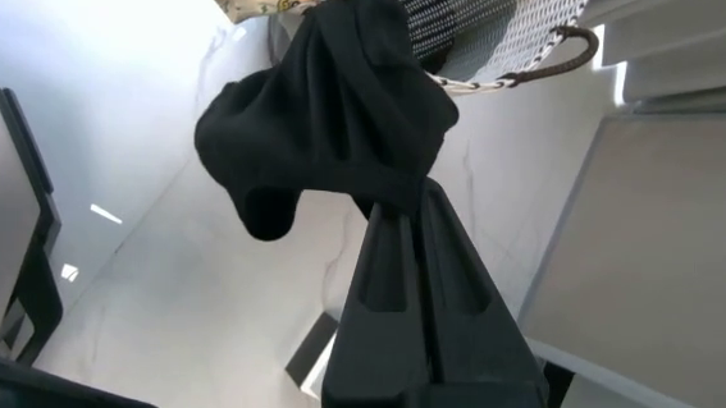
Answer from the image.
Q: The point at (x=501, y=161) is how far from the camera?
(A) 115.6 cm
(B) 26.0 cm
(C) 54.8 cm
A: A
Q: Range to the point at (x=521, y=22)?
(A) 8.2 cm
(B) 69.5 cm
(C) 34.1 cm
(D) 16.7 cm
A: B
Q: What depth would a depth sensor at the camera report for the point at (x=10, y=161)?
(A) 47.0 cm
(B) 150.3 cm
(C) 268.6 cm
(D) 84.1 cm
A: A
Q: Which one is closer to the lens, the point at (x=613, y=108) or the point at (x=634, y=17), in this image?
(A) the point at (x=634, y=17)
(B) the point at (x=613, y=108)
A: A
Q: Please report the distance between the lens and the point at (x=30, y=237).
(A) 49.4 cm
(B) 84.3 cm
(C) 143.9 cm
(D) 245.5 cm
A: A
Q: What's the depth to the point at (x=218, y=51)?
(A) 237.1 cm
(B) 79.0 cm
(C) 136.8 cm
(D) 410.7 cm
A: B
